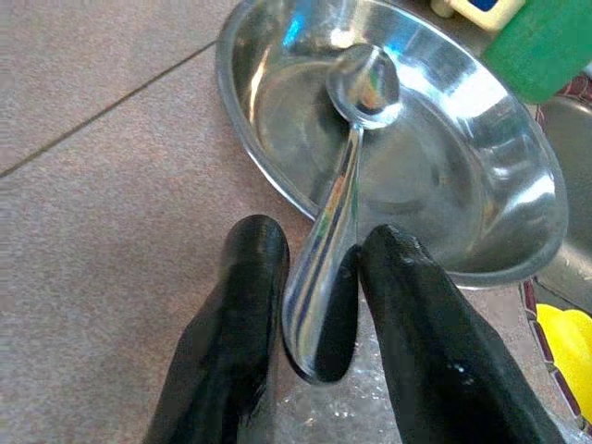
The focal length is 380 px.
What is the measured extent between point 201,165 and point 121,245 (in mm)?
43

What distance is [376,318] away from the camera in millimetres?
81

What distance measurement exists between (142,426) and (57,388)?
0.95 inches

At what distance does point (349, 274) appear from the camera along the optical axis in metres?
0.097

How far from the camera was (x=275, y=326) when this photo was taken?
6.7 centimetres

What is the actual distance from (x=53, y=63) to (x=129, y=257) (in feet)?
0.292

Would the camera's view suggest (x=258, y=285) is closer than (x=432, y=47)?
Yes

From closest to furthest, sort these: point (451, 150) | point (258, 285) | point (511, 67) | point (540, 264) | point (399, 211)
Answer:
point (258, 285), point (540, 264), point (399, 211), point (451, 150), point (511, 67)

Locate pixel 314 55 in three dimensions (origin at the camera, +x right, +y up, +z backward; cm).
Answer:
(0.8, 8.4, -18.5)

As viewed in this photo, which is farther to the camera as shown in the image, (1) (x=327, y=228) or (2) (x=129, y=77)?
(2) (x=129, y=77)

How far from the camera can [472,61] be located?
201mm

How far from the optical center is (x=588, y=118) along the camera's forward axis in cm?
33.8

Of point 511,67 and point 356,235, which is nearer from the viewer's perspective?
point 356,235

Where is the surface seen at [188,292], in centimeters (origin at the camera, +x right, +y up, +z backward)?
(-3.6, -2.3, -12.0)

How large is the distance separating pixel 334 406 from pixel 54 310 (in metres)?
0.084

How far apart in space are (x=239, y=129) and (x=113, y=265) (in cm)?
6.0

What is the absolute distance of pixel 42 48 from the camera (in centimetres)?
14.6

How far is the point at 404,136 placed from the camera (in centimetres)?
19.5

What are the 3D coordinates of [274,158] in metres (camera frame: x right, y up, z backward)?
(-0.010, 0.027, -0.155)

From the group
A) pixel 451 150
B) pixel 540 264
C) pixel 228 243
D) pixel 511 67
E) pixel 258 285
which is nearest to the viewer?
pixel 258 285

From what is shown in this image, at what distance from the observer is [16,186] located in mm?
118

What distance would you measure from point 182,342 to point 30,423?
2.34 inches

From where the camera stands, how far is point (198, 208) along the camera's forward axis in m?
0.136
